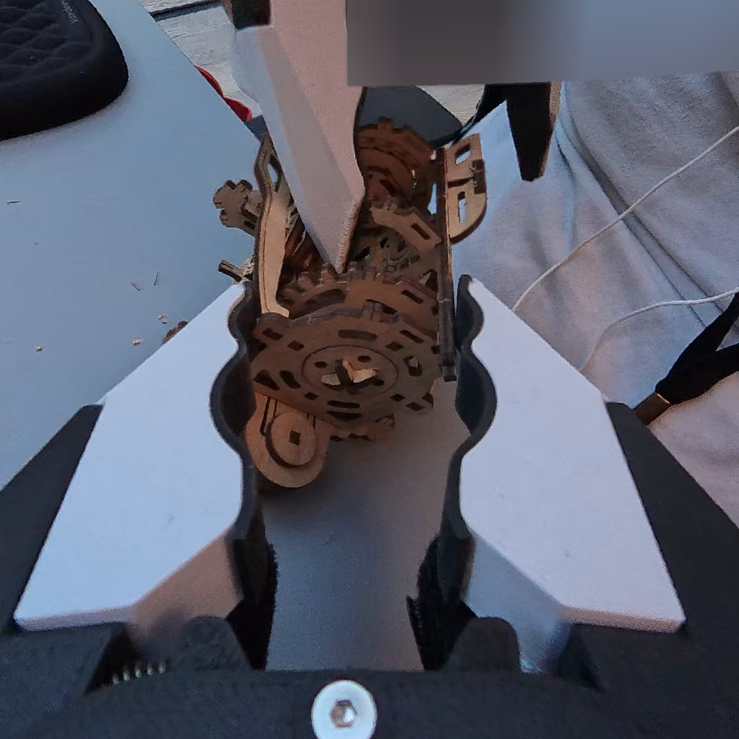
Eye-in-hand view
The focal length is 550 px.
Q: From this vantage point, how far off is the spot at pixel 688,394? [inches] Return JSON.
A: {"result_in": 8.6}
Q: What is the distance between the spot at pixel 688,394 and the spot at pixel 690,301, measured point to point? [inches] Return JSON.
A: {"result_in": 1.4}
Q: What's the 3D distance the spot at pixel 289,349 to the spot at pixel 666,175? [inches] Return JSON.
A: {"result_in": 7.3}
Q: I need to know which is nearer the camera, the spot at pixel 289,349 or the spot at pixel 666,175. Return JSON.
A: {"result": "spot at pixel 289,349"}
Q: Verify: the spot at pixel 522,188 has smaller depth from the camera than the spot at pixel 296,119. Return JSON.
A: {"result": false}
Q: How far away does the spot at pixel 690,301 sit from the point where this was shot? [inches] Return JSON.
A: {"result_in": 8.5}
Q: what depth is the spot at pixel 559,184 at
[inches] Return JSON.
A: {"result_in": 10.3}
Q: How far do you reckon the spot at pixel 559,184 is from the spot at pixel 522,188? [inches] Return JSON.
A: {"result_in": 0.7}
